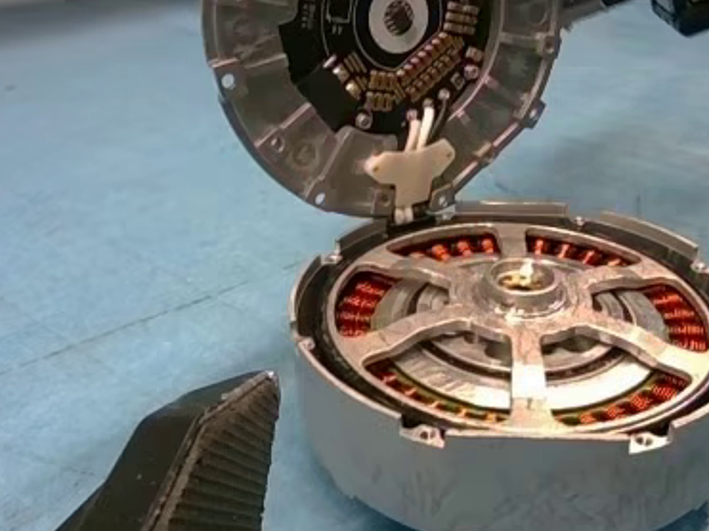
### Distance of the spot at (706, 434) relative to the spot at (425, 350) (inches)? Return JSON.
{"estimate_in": 2}

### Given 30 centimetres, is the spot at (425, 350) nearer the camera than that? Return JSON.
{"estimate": true}

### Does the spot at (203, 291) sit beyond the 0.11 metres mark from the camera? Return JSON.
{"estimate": true}

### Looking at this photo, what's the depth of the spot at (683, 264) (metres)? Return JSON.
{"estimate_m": 0.17}

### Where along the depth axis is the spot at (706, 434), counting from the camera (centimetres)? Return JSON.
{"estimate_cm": 12}

